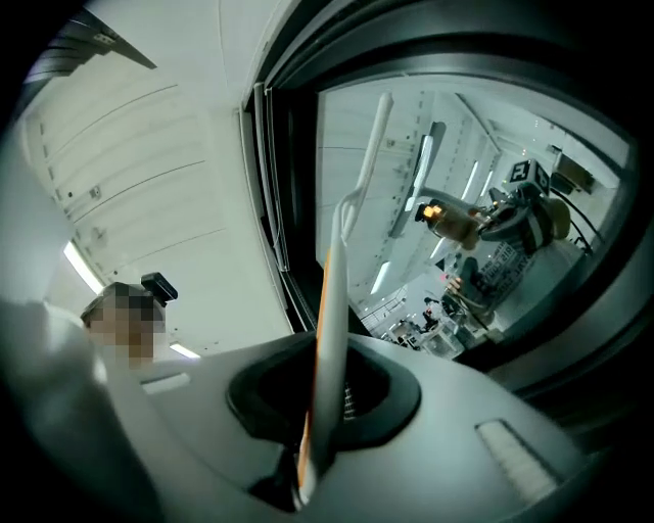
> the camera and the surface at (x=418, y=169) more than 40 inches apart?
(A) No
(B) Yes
B
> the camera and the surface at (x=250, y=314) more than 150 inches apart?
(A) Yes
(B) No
B
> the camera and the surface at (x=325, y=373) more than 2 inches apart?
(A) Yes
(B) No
A
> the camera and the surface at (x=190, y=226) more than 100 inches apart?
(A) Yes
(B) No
B
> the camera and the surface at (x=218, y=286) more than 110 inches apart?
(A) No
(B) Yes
A
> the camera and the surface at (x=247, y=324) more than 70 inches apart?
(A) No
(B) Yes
B
